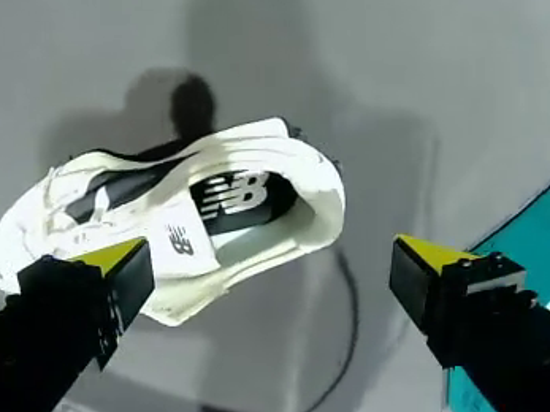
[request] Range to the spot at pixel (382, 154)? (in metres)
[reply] 0.299 metres
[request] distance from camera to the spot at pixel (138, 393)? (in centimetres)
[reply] 34.3 centimetres
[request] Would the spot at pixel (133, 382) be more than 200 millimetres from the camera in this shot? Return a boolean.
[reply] true
